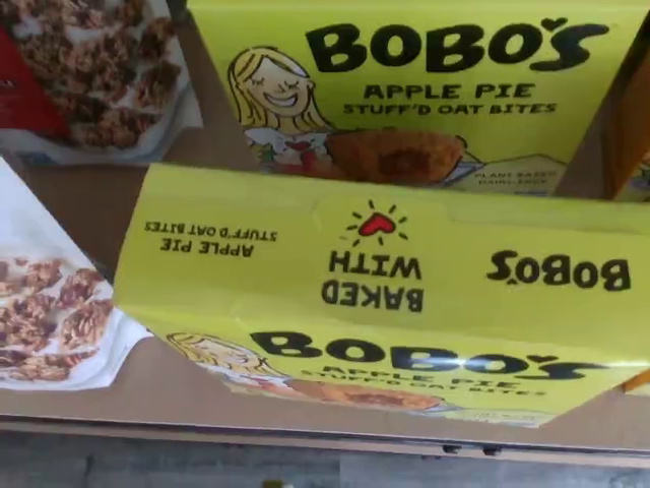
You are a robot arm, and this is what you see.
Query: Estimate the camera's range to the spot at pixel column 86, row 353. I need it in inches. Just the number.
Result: 11.6
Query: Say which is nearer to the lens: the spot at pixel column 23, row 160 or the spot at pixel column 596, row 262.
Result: spot at pixel column 596, row 262
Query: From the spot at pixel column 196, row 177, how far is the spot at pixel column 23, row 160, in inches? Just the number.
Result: 8.8
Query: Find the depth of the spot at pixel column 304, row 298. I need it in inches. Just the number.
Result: 6.9
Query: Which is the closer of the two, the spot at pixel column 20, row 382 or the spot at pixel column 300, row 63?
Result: spot at pixel column 300, row 63
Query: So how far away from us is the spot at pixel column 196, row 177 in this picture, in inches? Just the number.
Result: 7.6
